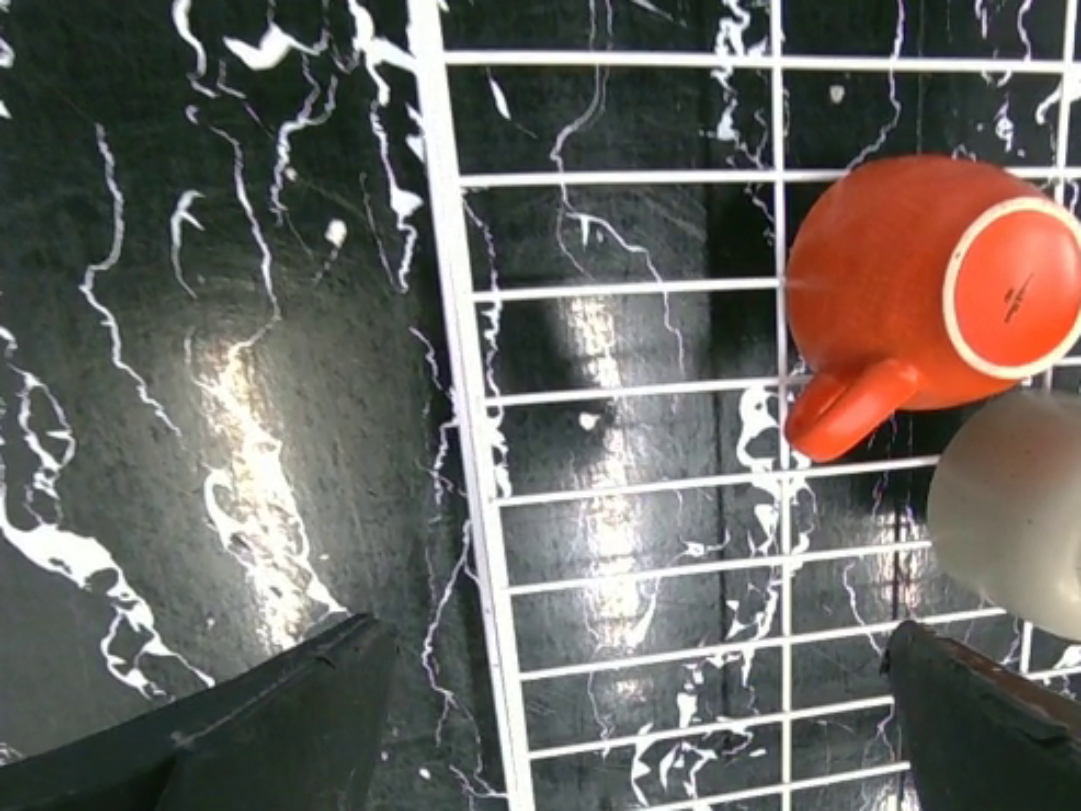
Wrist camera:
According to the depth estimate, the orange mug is 7.1 in from the camera.
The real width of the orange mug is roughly 2.7 in.
